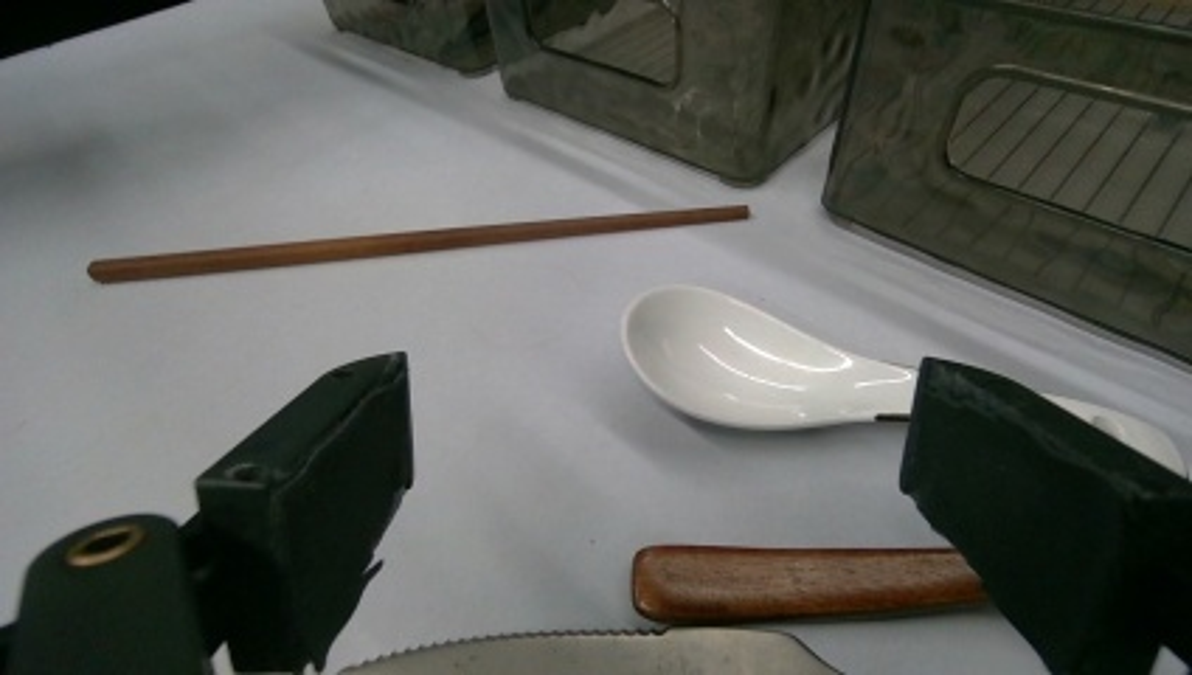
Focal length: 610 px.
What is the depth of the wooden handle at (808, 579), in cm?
11.7
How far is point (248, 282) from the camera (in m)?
0.23
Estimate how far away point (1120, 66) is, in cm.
13.5
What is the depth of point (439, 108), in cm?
30.5
